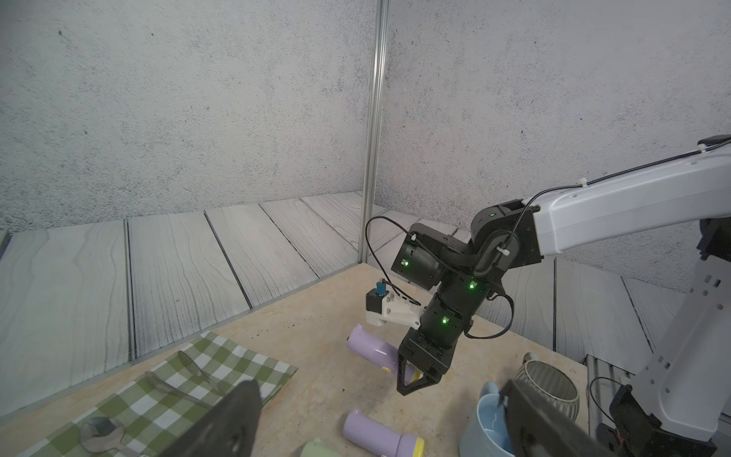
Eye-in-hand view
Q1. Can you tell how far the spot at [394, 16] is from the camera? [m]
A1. It's about 0.742 meters away.

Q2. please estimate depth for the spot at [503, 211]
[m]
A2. The depth is 0.285 meters.

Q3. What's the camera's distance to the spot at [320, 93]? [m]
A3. About 0.671 meters.

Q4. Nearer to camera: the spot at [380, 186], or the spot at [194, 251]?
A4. It's the spot at [194, 251].

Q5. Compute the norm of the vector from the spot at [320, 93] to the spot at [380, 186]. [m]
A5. It comes to 0.335 meters.

